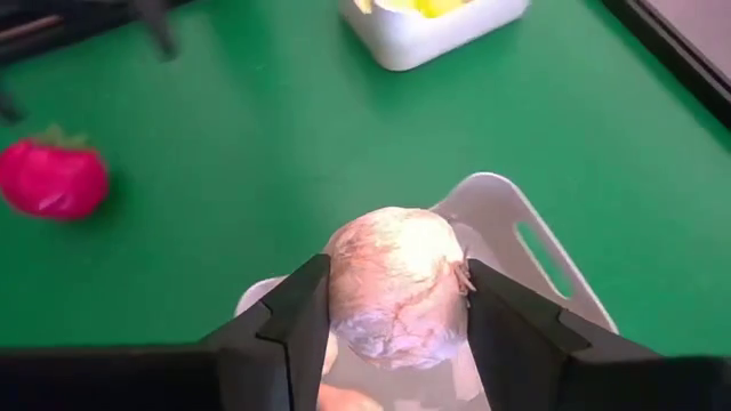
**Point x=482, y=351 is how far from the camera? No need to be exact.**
9 cm

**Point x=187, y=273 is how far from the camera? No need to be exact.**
30 cm

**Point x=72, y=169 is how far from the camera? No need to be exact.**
28 cm

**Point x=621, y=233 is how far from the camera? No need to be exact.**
31 cm

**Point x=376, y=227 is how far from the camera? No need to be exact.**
10 cm

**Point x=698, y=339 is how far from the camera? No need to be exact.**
28 cm

